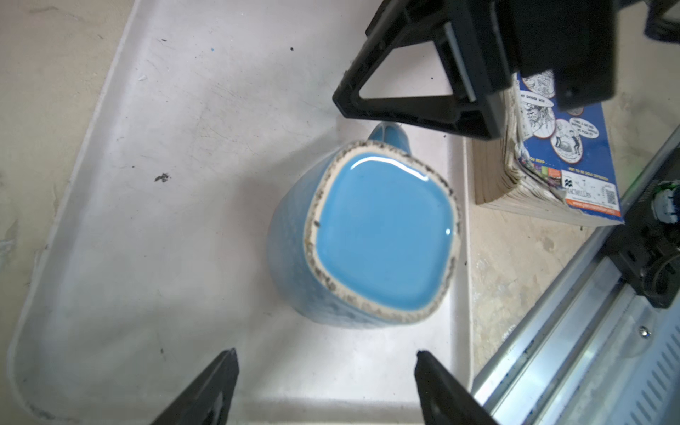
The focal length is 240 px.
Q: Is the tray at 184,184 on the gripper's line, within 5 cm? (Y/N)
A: N
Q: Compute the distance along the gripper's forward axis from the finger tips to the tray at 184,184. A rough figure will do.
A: About 9 cm along the axis.
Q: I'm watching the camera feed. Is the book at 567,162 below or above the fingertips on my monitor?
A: In the image, the book at 567,162 is above the fingertips.
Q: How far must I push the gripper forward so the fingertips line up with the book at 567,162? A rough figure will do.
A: Around 13 cm forward.
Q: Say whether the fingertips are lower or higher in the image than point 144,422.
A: The fingertips are higher in the image.
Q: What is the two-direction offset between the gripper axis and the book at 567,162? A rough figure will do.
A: The gripper should go 21 cm to the right and 3 cm up.
